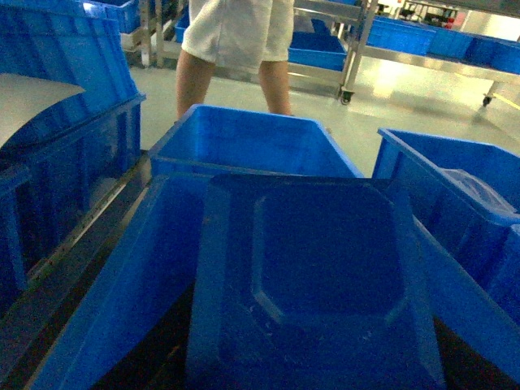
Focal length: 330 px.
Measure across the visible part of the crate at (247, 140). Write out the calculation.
Real size ≈ 32.9 cm
Opposite edges: (159, 139), (334, 142)
Size in pixels = √((334 - 159)² + (142 - 139)²) = 175 px
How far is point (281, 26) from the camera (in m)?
1.11
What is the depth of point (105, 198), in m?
0.65
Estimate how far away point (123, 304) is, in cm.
25.8
